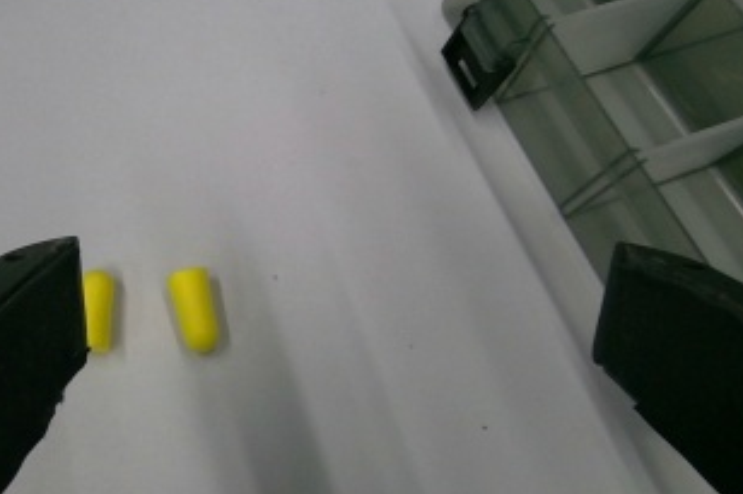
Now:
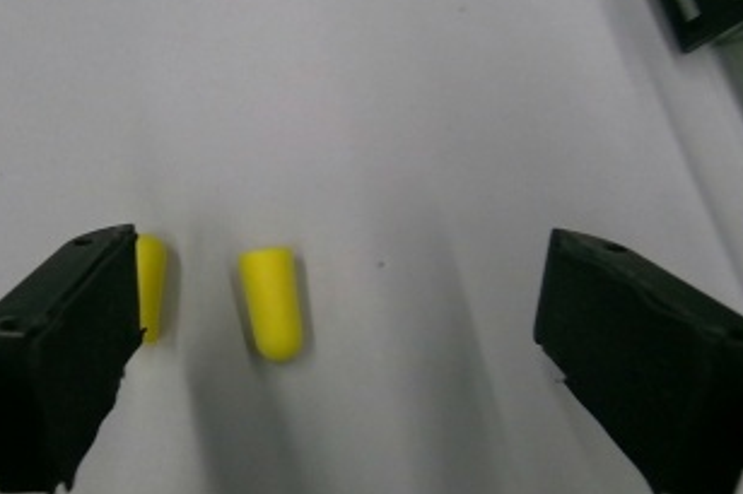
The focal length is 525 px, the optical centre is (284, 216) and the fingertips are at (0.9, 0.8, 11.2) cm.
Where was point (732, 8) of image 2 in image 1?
[490, 78]
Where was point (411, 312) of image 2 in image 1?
[301, 310]
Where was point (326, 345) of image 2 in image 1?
[239, 340]
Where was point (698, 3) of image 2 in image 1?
[474, 77]
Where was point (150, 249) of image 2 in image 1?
[100, 280]
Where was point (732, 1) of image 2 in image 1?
[488, 74]
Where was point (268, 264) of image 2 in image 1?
[188, 281]
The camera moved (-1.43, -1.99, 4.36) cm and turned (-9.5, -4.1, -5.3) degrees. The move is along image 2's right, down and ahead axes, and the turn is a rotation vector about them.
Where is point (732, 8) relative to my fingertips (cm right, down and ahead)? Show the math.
Same point in image 1: (490, 78)
Lens distortion: small
Without the rotation = (490, 78) rotated by (9.5, 4.1, 5.3) degrees = (566, -3)
Parallax in x = 566 - 732 = -166 px
Pixels from centre = 566 - 284 = 282 px
Depth = (focal length * move right - pixels from centre * move ahead) / parallax = (525 * (-1.43) - 282 * 4.36) / (-166) = (-750.75 - 1229.52) / (-166) = -1980.27 / (-166) = 11.9 cm
Right of the camera = (x - centre x) * depth / focal length = (732 - 284) * 11.9 / 525 = 10.2 cm
Down from the camera = (y - centre y) * depth / focal length = (8 - 216) * 11.9 / 525 = -4.7 cm
From the fingertips = (right, down, depth) - fingertips = (10.2, -4.7, 11.9) - (0.9, 0.8, 11.2) = (9.3, -5.5, 0.7) cm
Between the fingers? no
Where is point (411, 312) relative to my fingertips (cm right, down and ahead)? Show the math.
Same point in image 1: (301, 310)
Lens distortion: small
Without the rotation = (301, 310) rotated by (9.5, 4.1, 5.3) degrees = (334, 225)
Parallax in y = 225 - 312 = -87 px
Pixels from centre = 225 - 216 = 9 px
Depth = (focal length * move down - pixels from centre * move ahead) / parallax = (525 * (-1.99) - 9 * 4.36) / (-87) = (-1044.75 - 39.24) / (-87) = -1083.99 / (-87) = 12.5 cm
Right of the camera = (x - centre x) * depth / focal length = (411 - 284) * 12.5 / 525 = 3.0 cm
Down from the camera = (y - centre y) * depth / focal length = (312 - 216) * 12.5 / 525 = 2.3 cm
From the fingertips = (right, down, depth) - fingertips = (3.0, 2.3, 12.5) - (0.9, 0.8, 11.2) = (2.1, 1.5, 1.3) cm
Between the fingers? maybe
